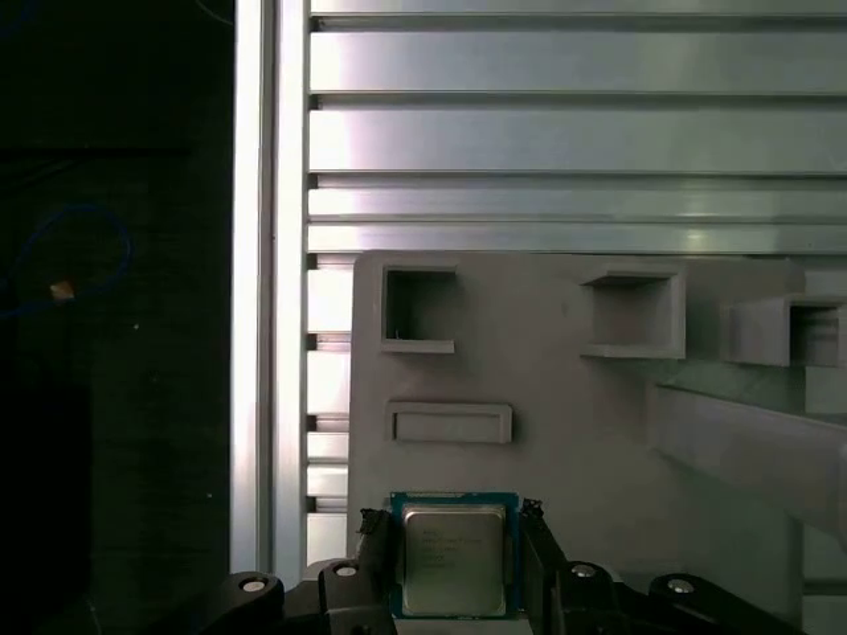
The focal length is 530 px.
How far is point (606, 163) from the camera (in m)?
0.257
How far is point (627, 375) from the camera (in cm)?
24.9
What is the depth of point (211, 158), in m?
1.112
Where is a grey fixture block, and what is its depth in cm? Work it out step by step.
Position in the image: (798, 330)
Endpoints: (783, 365), (785, 297)
Span in pixels = sqrt((785 - 783)^2 + (365 - 297)^2) = 68 px
Physical span ≈ 2.8 cm
Distance from the camera = focal length * physical span / span in pixels = 530 * 2.8 / 68 = 21.8 cm
